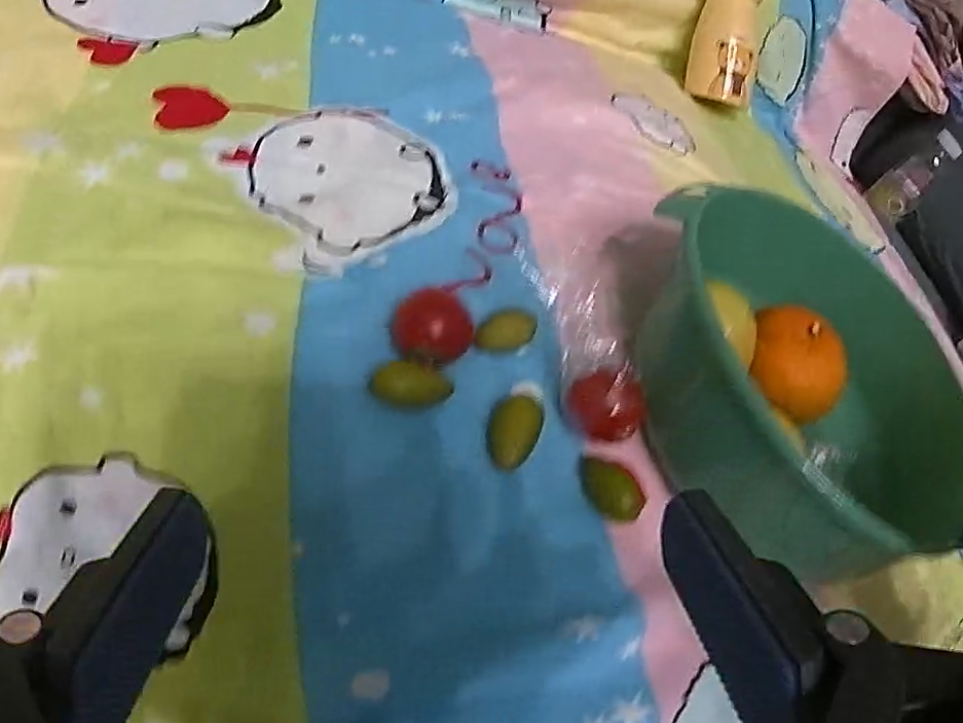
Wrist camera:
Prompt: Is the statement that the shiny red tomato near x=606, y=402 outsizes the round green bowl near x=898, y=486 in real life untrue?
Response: Yes.

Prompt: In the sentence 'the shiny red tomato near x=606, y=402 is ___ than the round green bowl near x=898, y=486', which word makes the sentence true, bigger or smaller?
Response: Smaller.

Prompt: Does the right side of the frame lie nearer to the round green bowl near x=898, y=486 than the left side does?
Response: Yes.

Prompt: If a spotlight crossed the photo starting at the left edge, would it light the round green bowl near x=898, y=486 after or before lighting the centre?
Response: After.

